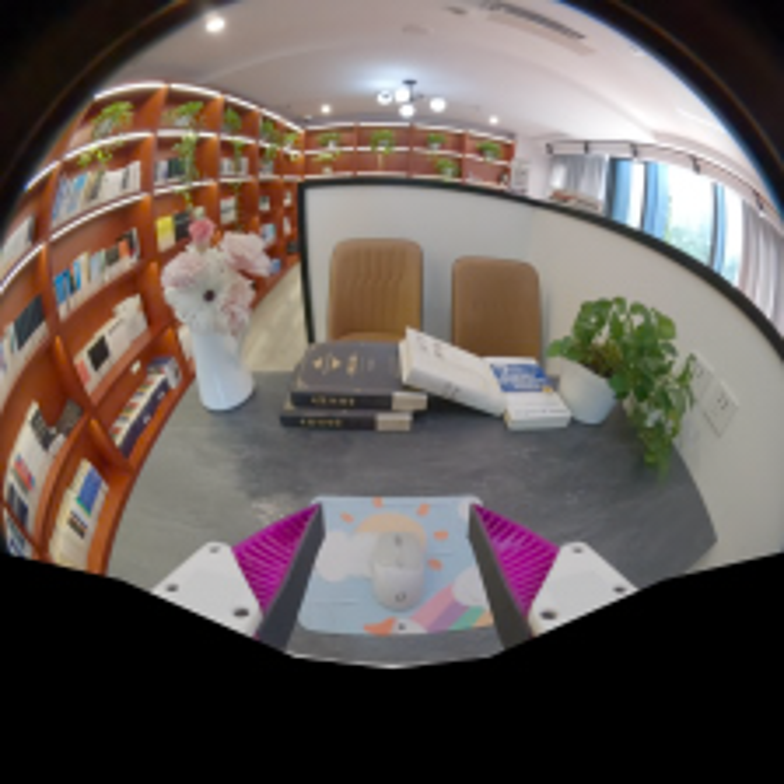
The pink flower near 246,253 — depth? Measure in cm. 38.1 cm
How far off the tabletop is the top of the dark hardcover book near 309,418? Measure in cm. 3.1 cm
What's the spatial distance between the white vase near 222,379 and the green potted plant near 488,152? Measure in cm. 462.8 cm
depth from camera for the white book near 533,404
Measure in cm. 56.5 cm
